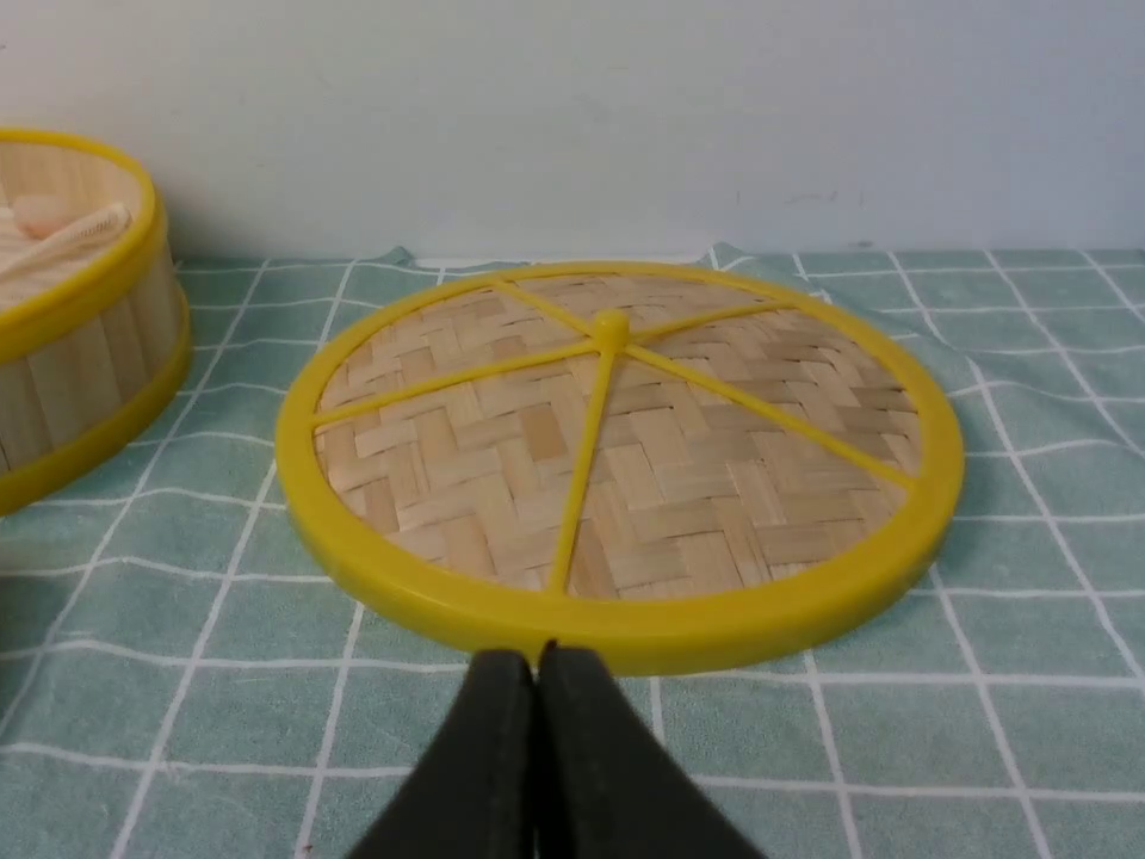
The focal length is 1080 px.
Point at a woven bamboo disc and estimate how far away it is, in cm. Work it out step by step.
Pixel: (621, 457)
Edges: (279, 457), (961, 478)
Apparent size = √((961 − 279)² + (478 − 457)²) = 682 px
Actual size ≈ 24.1 cm
Depth = focal length × actual size ÷ apparent size = 1080 × 24.1 ÷ 682 = 38.2 cm
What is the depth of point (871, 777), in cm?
29.5
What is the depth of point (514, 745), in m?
0.093
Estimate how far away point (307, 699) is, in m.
0.324
